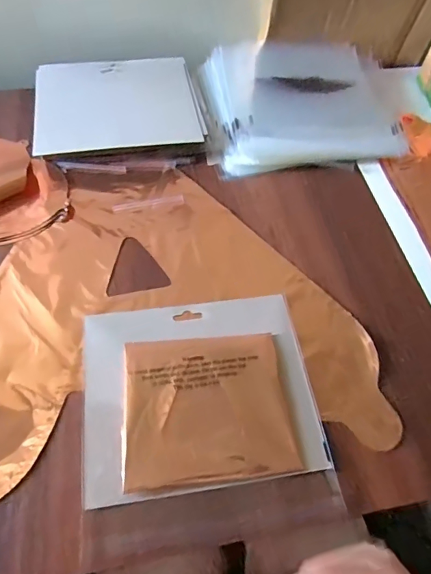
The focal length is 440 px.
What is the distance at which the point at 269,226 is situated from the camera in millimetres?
488

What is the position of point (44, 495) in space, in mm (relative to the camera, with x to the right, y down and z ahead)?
(-130, 158, 332)

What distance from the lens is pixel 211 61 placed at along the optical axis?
0.59 meters

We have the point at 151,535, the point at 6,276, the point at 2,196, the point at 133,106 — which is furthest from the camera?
the point at 133,106

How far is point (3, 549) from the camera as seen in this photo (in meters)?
0.31

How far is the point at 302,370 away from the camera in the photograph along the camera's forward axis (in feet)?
1.29

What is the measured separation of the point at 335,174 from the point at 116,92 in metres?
0.32

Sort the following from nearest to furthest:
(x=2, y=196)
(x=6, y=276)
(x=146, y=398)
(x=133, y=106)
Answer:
1. (x=146, y=398)
2. (x=6, y=276)
3. (x=2, y=196)
4. (x=133, y=106)

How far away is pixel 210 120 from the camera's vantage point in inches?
22.24

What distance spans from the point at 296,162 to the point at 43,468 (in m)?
0.42

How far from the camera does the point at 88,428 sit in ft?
1.18

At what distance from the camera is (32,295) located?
0.42 metres

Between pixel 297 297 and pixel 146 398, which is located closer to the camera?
pixel 146 398

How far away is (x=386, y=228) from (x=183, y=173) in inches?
9.67

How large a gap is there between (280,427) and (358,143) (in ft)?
1.21

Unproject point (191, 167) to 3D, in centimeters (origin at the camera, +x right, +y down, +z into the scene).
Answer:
(-2.9, -14.5, 52.6)

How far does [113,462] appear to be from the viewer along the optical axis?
0.34 metres

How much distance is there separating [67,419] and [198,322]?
141 mm

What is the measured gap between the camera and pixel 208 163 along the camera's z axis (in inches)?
21.01

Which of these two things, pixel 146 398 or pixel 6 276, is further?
pixel 6 276

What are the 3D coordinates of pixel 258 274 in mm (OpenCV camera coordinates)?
(44, -13, 446)

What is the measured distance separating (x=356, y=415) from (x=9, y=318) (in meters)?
0.32

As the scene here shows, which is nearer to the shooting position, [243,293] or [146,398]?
[146,398]
